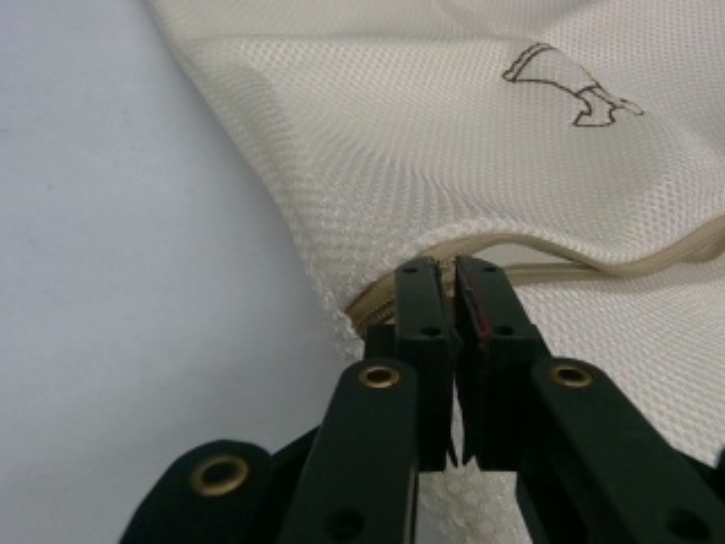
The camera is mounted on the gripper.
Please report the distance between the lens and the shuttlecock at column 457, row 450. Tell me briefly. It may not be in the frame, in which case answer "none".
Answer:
none
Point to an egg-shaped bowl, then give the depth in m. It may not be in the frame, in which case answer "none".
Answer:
none
So how far is the bag at column 549, row 180 from pixel column 710, row 284? Use a full sentence. It may not be in the frame, in which case answer "none".
Answer:
The bag at column 549, row 180 and pixel column 710, row 284 sit about 0.078 meters from each other.
